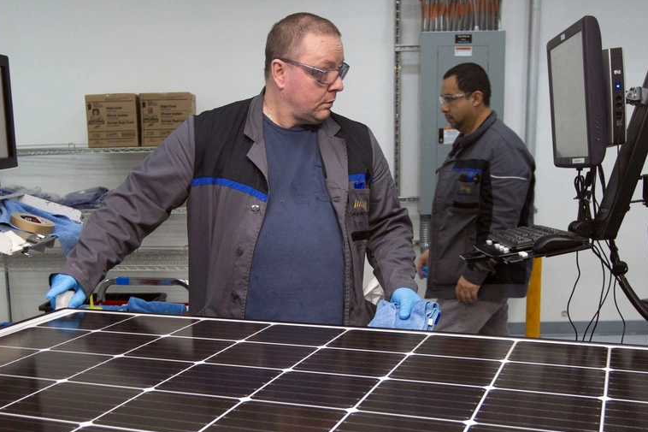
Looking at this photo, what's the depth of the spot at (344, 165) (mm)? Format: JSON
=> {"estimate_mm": 1902}
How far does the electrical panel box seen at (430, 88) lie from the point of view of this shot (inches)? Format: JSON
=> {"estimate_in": 138.6}
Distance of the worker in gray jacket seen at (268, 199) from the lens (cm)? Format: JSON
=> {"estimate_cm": 186.5}
